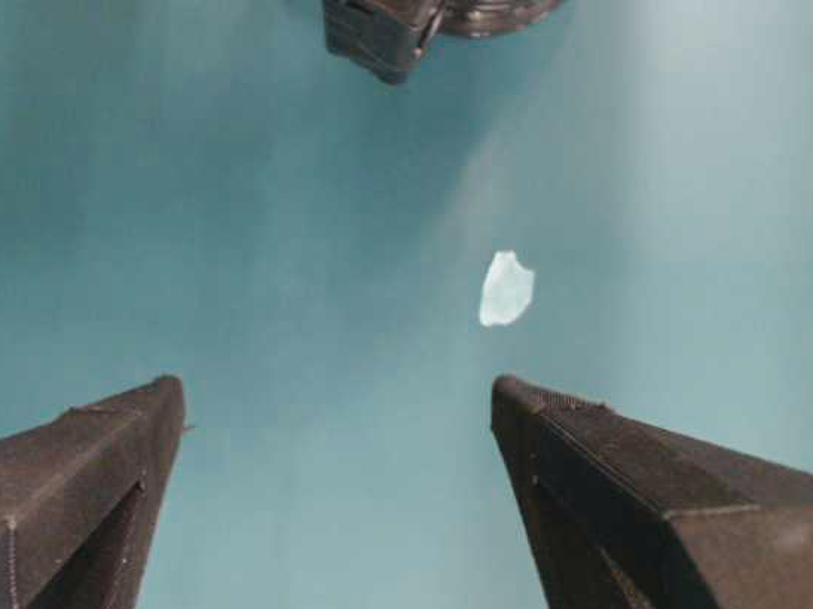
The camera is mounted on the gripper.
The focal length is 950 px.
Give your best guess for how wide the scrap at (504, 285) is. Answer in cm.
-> 1.2 centimetres.
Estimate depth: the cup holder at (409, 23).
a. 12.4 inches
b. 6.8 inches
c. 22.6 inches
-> b.
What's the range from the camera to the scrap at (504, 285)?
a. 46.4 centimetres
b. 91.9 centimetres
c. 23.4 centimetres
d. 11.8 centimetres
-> c.
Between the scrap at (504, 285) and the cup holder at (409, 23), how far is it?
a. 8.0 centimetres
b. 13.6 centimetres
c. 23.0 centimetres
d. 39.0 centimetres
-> a.
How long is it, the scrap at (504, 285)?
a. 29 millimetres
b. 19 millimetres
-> b.
